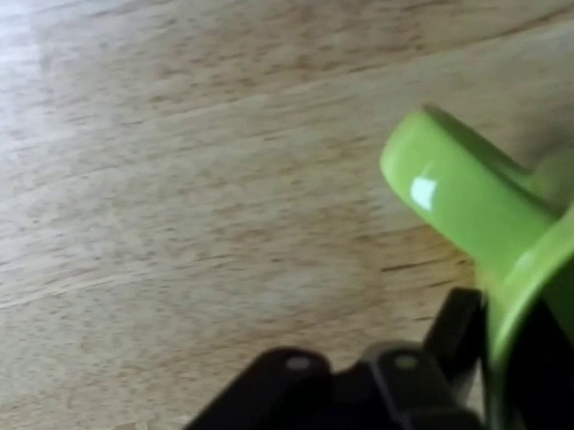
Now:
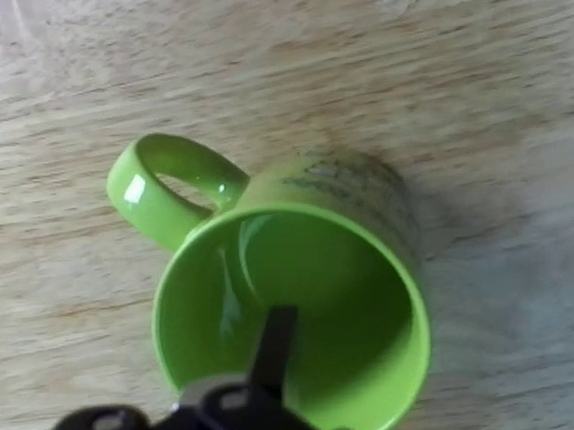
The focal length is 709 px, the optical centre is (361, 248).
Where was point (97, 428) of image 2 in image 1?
on the gripper
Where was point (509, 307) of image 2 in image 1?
out of view
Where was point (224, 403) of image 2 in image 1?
on the gripper
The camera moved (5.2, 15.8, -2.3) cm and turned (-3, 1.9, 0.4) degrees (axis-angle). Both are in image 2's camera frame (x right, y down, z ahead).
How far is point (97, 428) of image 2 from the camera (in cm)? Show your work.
Match in image 1: it moves with the camera, so can't triangulate
Estimated depth ≈ 10.6 cm
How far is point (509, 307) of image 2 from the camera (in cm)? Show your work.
Match in image 1: out of view, so can't triangulate
Estimated depth ≈ 30.8 cm
